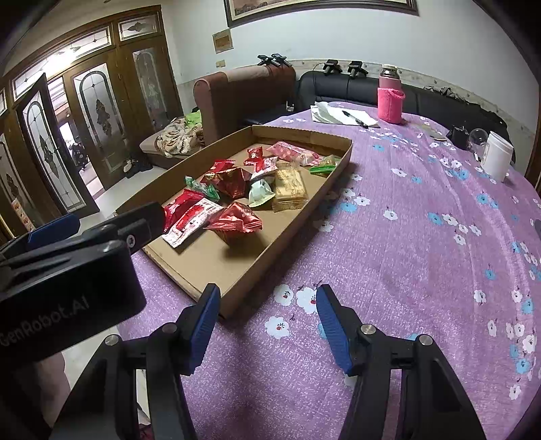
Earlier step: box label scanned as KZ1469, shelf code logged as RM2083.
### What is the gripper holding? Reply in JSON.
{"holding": null}

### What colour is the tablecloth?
The tablecloth is purple.

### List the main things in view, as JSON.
["box", "wrapped snacks", "table", "tablecloth", "bottle", "white cup", "sofa", "doors", "picture frame"]

### Which is closer to the camera if you compare the pink-sleeved bottle near x=391, y=102 and the purple flowered tablecloth near x=423, y=237?
purple flowered tablecloth

### In this picture, how far from the camera is the spot at pixel x=143, y=136 in feet?
8

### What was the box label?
KZ1469

### Is the spot at pixel x=296, y=81 nearer the camera than the tan biscuit pack near x=289, y=186, or is it the reverse?
tan biscuit pack near x=289, y=186

